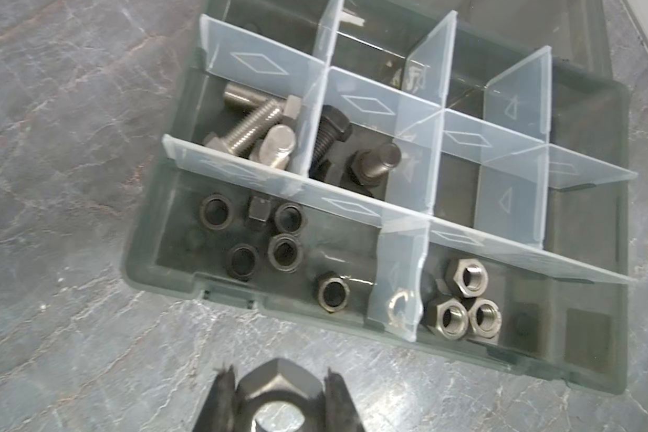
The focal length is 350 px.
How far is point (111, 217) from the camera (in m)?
0.21
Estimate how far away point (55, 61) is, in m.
0.22
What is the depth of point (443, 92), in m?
0.20
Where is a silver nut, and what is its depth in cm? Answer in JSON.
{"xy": [465, 271], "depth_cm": 25.0}
